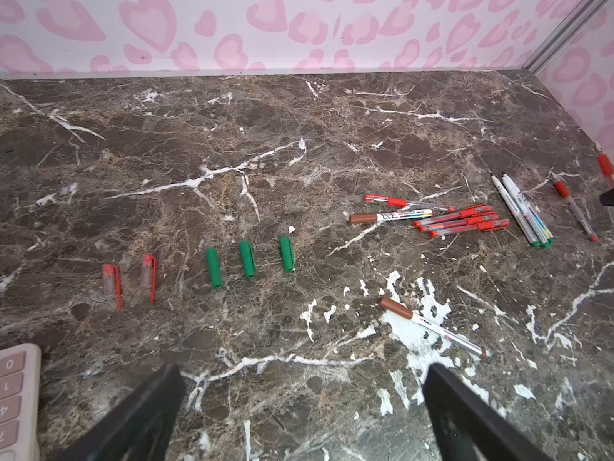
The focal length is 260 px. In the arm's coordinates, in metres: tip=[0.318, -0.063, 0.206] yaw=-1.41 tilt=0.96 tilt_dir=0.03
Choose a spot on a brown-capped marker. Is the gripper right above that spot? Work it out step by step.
Brown-capped marker: pixel (388, 217)
Going straight down, the gripper lands at: (262, 377)
Error right in the picture ~ 0.169 m
Error up in the picture ~ 0.188 m
Picture right, in the arm's axes = (cos(yaw), sin(yaw)) = (cos(-1.41), sin(-1.41)) = (0.160, -0.987)
Picture up, in the arm's axes = (-sin(yaw), cos(yaw)) = (0.987, 0.160)
Move = error right * picture right + error up * picture up = 0.169 * (0.160, -0.987) + 0.188 * (0.987, 0.160) = (0.213, -0.137) m
Target = tip + move = (0.318, -0.063) + (0.213, -0.137) = (0.531, -0.200) m
Distance to move = sqrt(0.213**2 + (-0.137)**2) = 0.253 m
Lined up (within 0.02 m)? 0.253 >= 0.02, so no
